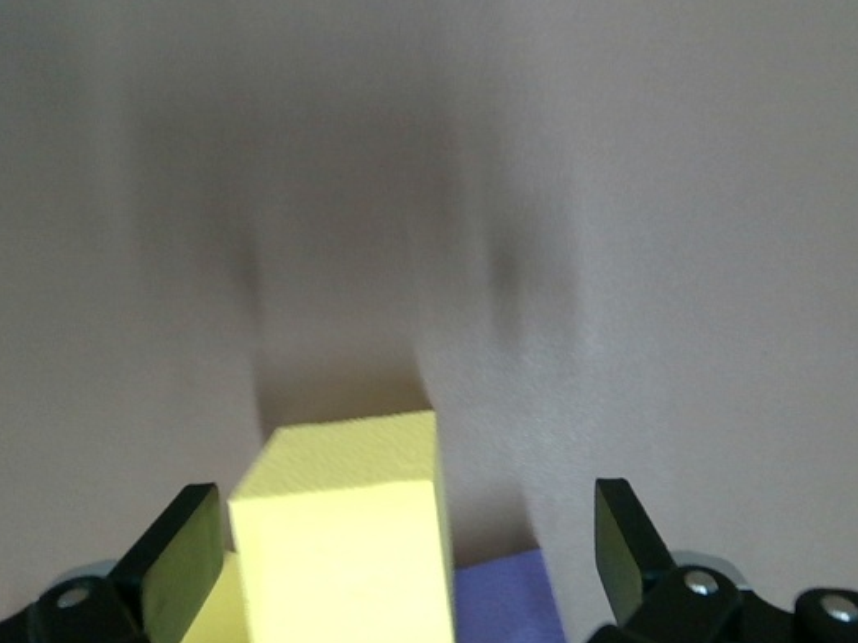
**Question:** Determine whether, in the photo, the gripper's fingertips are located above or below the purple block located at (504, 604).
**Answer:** The gripper's fingertips appear above the purple block located at (504, 604) in the photo.

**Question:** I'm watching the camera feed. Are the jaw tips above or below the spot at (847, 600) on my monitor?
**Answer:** The jaw tips appear above the spot at (847, 600) in the photo.

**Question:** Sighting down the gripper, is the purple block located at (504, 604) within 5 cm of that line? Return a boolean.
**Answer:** false

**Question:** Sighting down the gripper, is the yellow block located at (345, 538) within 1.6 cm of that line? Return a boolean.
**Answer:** false

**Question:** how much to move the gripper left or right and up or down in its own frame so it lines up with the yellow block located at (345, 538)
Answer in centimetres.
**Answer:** Aligning the claw with the yellow block located at (345, 538) in the gripper's own frame takes 2 cm left and 2 cm down.

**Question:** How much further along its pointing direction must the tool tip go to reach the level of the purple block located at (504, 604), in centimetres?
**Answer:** The axial distance from the jaws to the purple block located at (504, 604) is 4 cm.

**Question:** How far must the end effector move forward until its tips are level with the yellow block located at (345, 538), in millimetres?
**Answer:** Along the gripper's pointing direction, the yellow block located at (345, 538) lies ahead of the fingertips by 17 mm.

